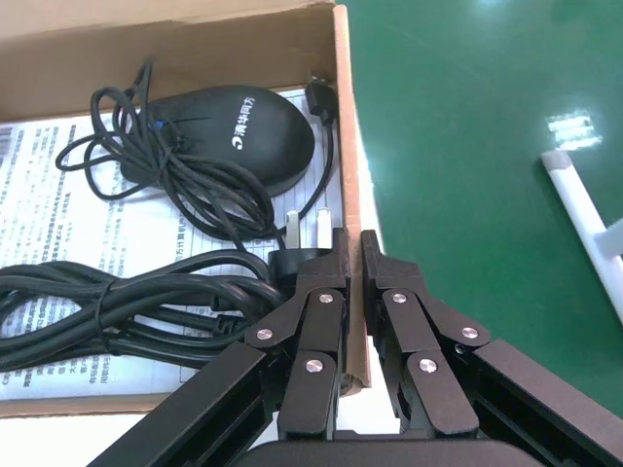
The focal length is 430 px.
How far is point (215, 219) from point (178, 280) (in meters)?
0.058

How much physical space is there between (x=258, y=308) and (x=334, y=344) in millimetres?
66

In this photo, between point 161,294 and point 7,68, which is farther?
point 7,68

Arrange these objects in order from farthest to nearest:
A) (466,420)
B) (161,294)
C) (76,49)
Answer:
(76,49)
(161,294)
(466,420)

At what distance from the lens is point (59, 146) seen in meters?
0.264

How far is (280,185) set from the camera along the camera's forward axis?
0.714ft

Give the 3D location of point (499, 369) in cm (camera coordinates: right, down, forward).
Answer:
(3.9, 2.8, 8.5)

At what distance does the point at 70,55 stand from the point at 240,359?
22.5 centimetres

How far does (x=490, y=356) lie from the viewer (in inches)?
3.52

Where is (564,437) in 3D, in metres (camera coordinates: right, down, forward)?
(0.045, 0.037, 0.073)

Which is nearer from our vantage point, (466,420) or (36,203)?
(466,420)

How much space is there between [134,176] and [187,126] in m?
0.040

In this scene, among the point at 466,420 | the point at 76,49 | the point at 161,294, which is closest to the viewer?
the point at 466,420

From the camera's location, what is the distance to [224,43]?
232mm

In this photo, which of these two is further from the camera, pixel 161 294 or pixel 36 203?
pixel 36 203

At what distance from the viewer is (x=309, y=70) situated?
245mm

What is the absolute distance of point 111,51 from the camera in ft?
0.773

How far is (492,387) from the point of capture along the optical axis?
0.089 meters

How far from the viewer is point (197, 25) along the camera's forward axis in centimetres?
22.1

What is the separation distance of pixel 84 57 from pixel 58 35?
1.6 cm

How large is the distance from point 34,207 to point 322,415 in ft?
0.790

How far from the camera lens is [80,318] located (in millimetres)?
173

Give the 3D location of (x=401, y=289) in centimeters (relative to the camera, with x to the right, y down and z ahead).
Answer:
(2.5, 1.6, 11.6)
